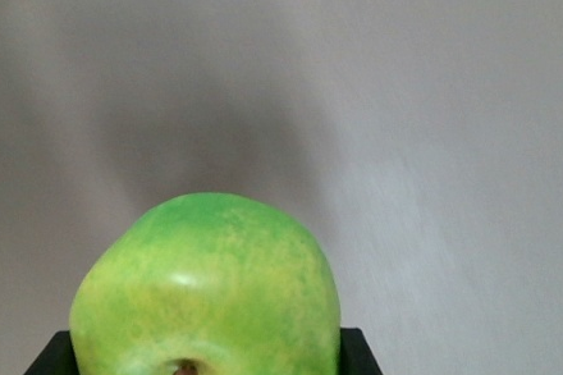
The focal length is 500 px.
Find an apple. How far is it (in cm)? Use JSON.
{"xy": [204, 321], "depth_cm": 11.3}
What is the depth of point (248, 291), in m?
0.116
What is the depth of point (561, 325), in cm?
26.7
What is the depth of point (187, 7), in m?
0.290
